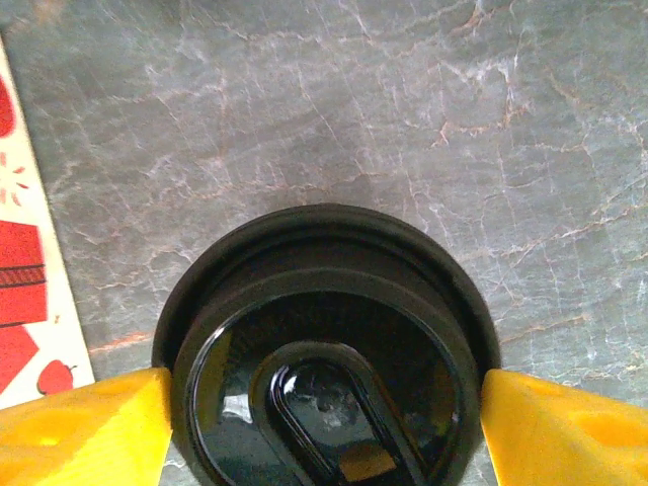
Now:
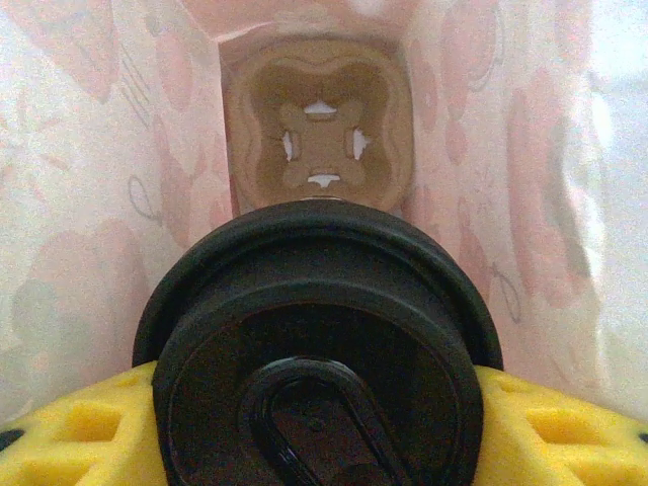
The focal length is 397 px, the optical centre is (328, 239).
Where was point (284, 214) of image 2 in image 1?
moved
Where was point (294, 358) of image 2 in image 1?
moved
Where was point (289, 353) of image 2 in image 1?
moved
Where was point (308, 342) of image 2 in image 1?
moved
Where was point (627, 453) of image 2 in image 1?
on the gripper
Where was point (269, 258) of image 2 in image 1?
moved
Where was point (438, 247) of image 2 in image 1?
moved
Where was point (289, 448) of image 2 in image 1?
moved
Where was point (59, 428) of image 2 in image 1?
on the gripper
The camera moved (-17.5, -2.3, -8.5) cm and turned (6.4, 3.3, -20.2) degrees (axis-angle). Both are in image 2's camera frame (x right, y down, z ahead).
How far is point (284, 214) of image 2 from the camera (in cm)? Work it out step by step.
Same point in image 1: it moved, so can't triangulate
Depth by eye ≈ 8.1 cm
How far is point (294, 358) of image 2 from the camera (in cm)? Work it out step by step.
Same point in image 1: it moved, so can't triangulate
Depth by eye ≈ 7.5 cm
